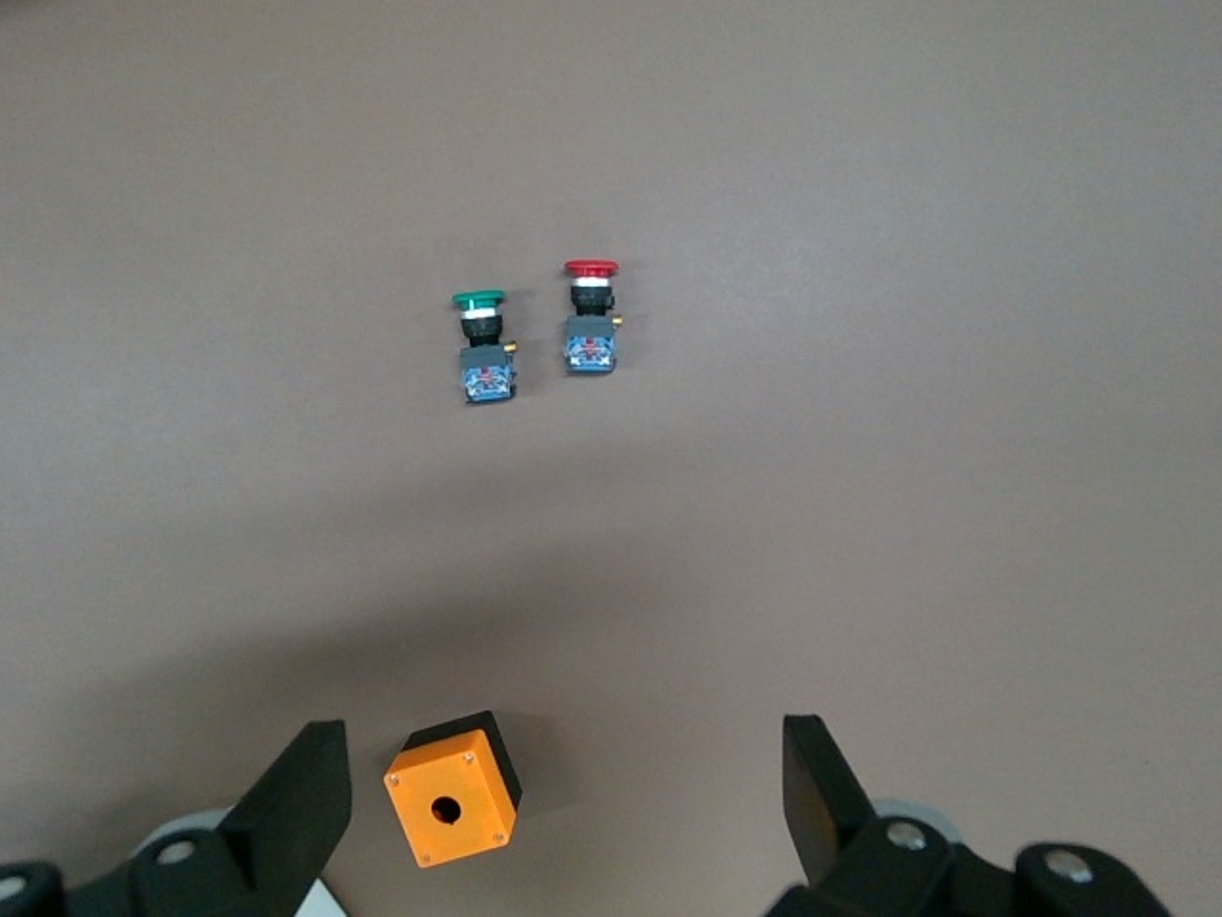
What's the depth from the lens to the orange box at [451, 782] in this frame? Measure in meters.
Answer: 0.53 m.
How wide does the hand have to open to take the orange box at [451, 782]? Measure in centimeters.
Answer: 9 cm.
